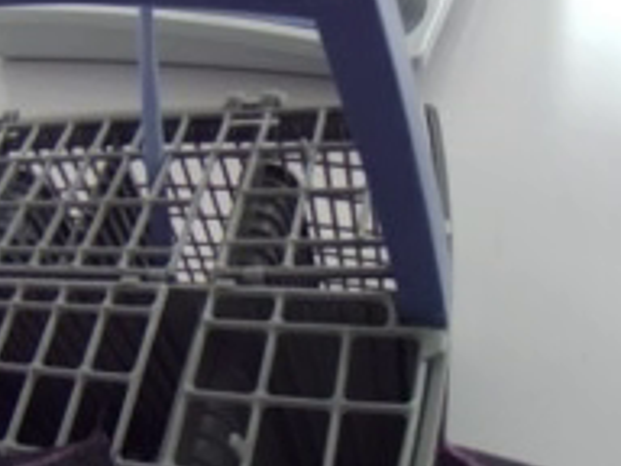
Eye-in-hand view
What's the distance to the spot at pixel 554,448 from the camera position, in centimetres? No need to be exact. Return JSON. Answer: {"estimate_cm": 26}
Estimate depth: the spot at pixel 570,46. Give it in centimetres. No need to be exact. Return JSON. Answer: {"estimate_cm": 43}
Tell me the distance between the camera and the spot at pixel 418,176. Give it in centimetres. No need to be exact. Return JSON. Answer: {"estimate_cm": 13}
